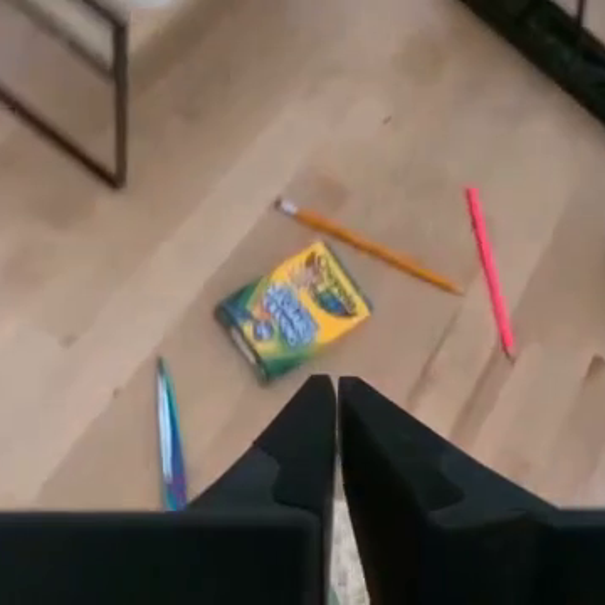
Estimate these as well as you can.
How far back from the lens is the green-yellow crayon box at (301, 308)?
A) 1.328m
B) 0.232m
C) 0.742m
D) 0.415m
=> D) 0.415m
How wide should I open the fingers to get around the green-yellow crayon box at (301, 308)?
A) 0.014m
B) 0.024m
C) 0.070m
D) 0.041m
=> C) 0.070m
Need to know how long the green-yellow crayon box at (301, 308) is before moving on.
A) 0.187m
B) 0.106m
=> B) 0.106m
